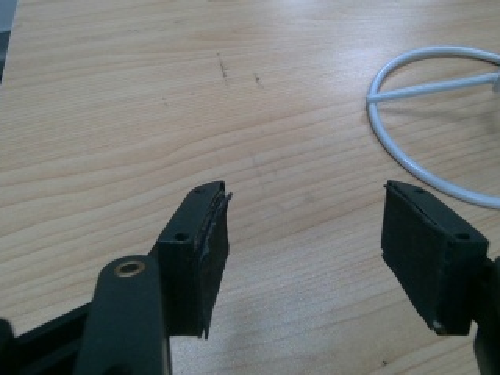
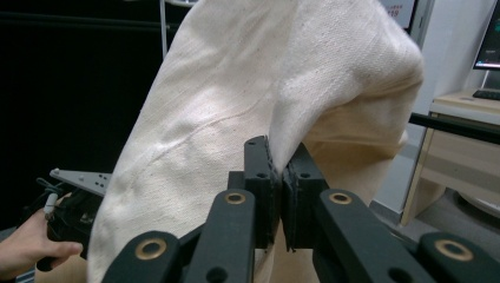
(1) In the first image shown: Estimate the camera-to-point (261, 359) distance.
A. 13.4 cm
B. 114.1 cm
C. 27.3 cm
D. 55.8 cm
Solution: A
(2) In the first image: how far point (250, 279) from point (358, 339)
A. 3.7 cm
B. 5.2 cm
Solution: B
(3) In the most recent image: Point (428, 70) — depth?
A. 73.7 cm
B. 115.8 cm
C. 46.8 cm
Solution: B
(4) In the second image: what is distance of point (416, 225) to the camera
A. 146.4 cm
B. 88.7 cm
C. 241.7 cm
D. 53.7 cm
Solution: A
